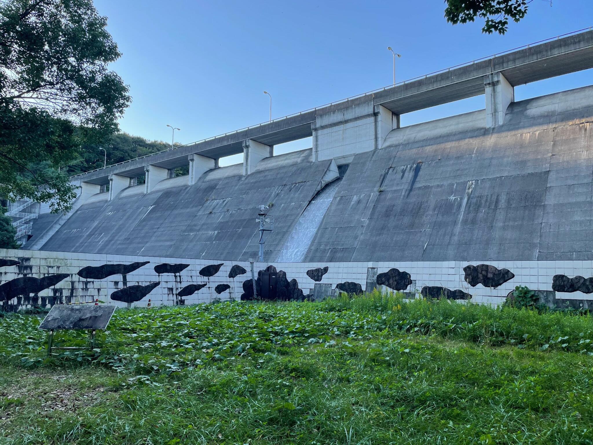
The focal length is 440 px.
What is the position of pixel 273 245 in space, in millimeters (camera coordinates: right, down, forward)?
(-1188, 1174, 22562)

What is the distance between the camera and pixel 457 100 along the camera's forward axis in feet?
75.9

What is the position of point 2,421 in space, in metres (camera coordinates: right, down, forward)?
(-2.55, 1.73, 3.84)

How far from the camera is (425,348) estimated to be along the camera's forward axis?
6.47 metres

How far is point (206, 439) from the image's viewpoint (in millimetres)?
3570

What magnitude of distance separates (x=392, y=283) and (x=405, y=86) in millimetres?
11705

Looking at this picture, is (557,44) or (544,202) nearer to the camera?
(544,202)

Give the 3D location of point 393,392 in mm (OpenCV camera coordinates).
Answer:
(989, 1739, 4531)

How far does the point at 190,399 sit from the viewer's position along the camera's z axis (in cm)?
430

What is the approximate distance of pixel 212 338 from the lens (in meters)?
7.28

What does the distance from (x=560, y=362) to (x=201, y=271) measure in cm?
1397

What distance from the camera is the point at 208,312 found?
1160cm

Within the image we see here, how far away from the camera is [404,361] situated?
572 centimetres

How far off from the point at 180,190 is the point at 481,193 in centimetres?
2402

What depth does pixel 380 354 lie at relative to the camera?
6191mm

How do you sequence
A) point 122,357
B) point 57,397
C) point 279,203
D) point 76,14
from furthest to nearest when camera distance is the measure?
point 279,203 → point 76,14 → point 122,357 → point 57,397

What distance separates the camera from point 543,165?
661 inches

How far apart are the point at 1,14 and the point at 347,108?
17.5 metres

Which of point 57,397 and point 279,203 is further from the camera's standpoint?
point 279,203

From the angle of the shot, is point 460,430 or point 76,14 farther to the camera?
point 76,14

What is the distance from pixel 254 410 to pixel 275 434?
410 mm

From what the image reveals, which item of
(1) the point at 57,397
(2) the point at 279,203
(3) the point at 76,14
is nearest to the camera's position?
(1) the point at 57,397

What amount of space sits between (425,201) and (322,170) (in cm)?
808
